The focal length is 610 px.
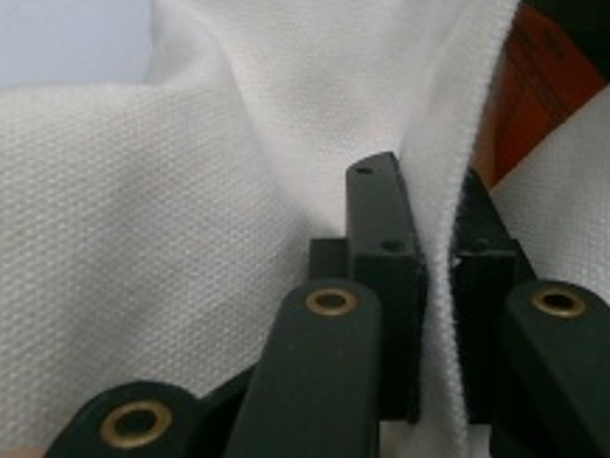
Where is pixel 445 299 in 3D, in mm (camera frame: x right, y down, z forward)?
(19, 9, 81)

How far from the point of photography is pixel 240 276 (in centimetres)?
10.6

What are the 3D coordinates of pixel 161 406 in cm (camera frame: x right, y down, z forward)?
(-1.4, 1.8, 6.3)

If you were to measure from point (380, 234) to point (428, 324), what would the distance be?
0.56 inches

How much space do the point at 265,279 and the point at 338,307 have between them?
37 millimetres

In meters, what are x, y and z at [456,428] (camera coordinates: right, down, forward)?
(0.020, 0.026, 0.081)

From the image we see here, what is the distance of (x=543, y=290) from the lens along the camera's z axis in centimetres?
7.4

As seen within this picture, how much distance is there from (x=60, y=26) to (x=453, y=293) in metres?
0.23

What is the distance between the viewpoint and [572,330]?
67mm

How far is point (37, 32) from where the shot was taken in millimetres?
250

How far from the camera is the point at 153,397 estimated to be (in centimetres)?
6.4

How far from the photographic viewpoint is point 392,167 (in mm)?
111

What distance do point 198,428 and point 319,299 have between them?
22mm

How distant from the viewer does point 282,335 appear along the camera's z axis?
2.71 inches

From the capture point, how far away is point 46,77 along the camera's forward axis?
0.24 metres

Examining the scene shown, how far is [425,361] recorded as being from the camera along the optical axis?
85mm
